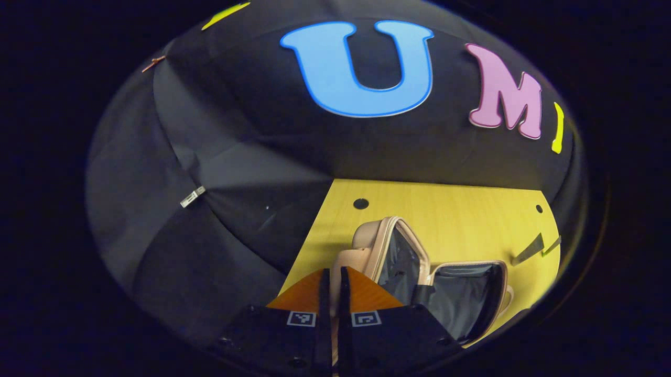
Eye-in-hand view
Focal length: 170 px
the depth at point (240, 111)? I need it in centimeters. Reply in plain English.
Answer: Roughly 41.2 centimeters.
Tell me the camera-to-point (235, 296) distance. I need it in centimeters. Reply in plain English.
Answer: It's about 41.9 centimeters away.
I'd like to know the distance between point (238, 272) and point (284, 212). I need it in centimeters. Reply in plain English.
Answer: About 33.9 centimeters, straight-line.
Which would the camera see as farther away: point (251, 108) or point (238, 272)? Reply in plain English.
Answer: It's point (238, 272).
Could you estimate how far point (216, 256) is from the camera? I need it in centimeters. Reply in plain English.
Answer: Close to 43.8 centimeters.
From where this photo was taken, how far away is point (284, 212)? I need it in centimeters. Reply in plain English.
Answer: That's 66.9 centimeters.
